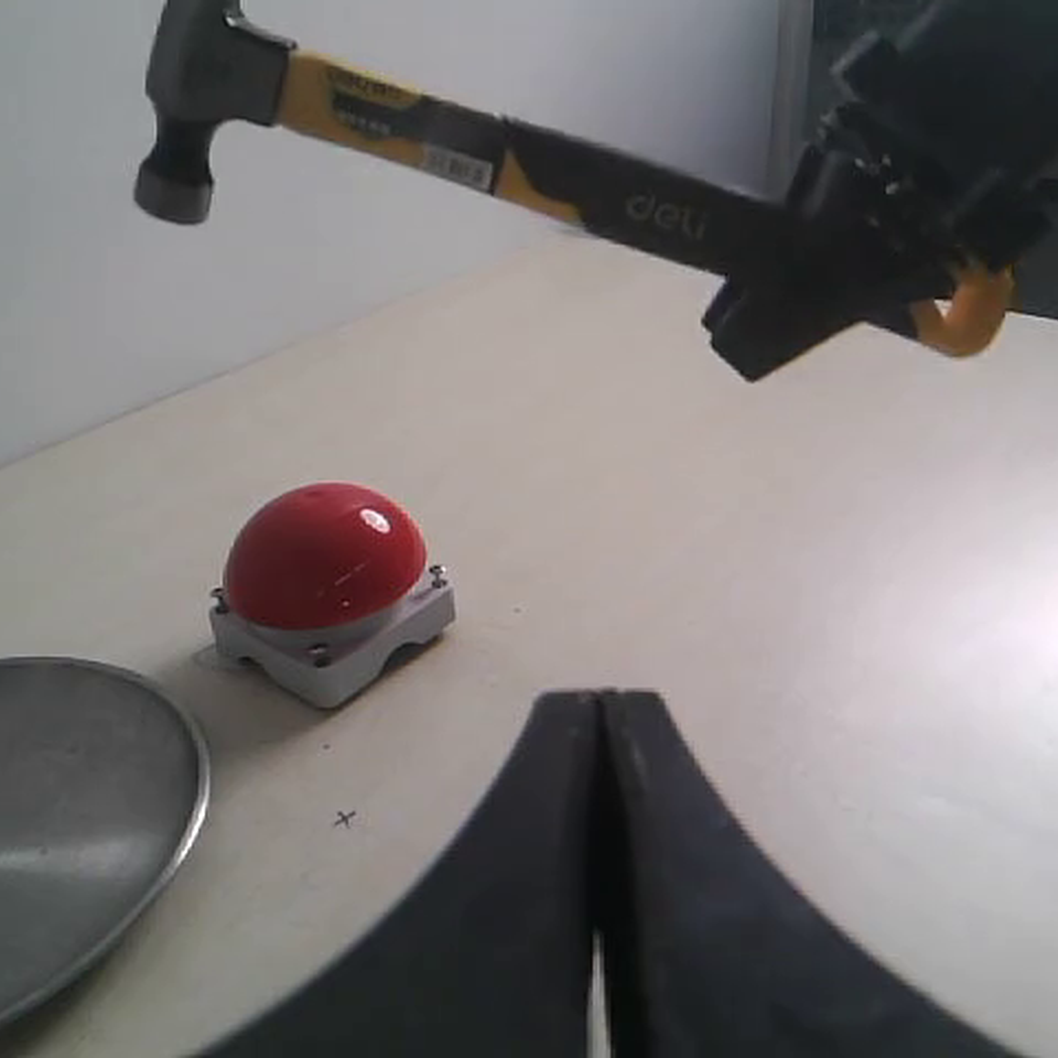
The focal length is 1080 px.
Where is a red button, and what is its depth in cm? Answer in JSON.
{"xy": [327, 556], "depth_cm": 48.0}
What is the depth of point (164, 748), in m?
0.440
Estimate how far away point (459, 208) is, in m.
0.994
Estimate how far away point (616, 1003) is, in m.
0.096
